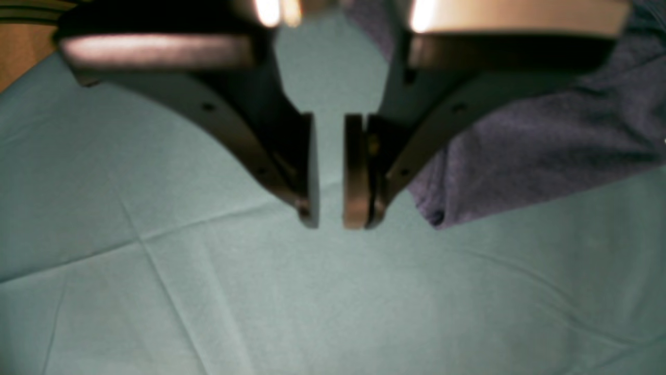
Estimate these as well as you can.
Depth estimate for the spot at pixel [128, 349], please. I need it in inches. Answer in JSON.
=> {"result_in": 12.2}
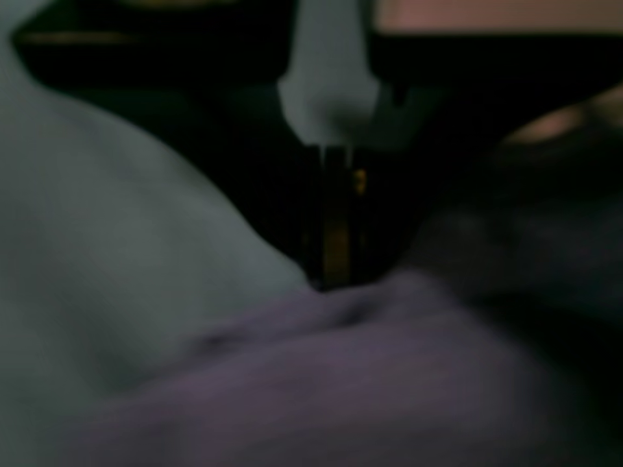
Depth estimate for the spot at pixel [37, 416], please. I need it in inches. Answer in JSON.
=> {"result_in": 3.7}
